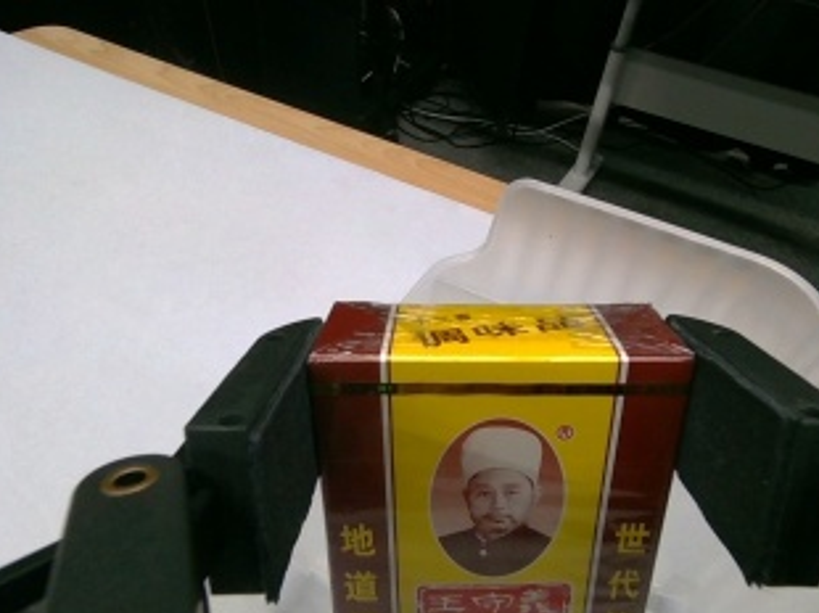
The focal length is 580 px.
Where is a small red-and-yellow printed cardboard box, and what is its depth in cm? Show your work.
Position in the image: (498, 410)
Edges: (323, 468), (672, 468)
Apparent span = 672 − 323 = 349 px
True span ≈ 5.4 cm
Distance from the camera = focal length × true span / apparent span = 580 × 5.4 / 349 = 9.0 cm
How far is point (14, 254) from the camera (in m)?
0.30
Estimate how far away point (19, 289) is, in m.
0.28
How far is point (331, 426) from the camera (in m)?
0.09
